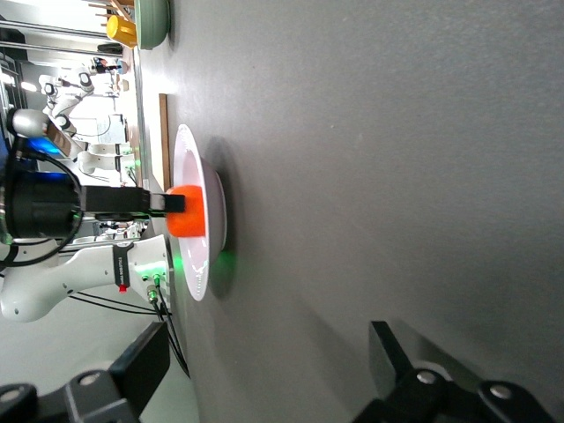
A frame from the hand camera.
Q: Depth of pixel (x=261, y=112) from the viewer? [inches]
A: About 11 inches.
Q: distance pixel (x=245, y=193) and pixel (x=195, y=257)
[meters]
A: About 0.18 meters.
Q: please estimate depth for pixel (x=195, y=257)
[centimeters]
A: About 47 centimeters.
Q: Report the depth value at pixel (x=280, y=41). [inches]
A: About 9 inches.
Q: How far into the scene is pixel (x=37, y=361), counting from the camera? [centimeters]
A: About 85 centimeters.
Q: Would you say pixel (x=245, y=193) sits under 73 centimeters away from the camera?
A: Yes.
